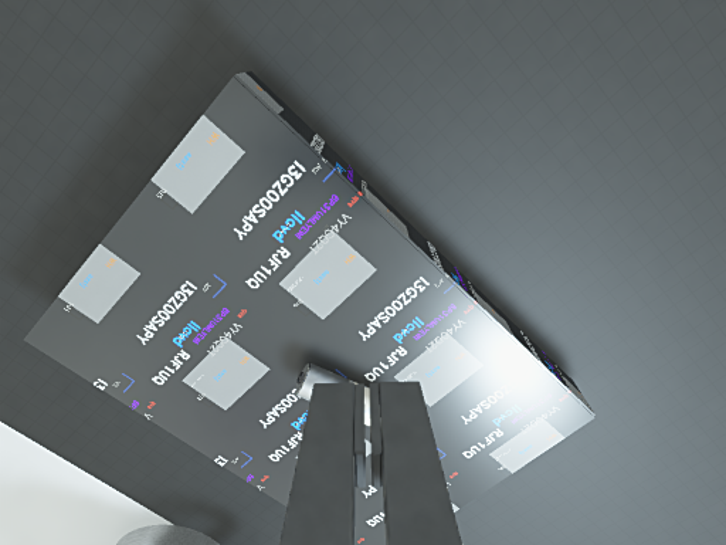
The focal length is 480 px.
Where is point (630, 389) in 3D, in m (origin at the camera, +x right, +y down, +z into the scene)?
(0.136, 0.060, 0.244)

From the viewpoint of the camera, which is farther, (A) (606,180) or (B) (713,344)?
(B) (713,344)

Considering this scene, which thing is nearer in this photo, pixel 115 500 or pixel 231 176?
pixel 231 176

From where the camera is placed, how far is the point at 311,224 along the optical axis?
7.01 inches

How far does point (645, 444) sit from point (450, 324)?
0.152 m

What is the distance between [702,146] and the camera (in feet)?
0.634

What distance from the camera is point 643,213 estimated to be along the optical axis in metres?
0.205

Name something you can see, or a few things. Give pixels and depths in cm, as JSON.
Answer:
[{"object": "book", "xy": [287, 294], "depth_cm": 19.0}]

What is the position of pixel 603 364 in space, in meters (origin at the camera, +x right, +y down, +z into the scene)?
(0.119, 0.045, 0.237)

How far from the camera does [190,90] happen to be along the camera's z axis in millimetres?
183

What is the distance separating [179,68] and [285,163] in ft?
0.188

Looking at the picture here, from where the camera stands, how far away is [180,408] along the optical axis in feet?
0.700

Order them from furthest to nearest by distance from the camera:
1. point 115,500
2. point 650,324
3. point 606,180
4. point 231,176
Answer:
point 115,500 → point 650,324 → point 606,180 → point 231,176

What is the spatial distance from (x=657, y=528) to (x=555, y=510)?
66 mm

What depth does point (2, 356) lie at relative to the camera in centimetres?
23.2

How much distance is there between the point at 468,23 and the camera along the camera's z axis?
0.571 feet

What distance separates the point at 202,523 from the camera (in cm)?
28.2

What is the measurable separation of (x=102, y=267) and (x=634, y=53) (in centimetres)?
21.6
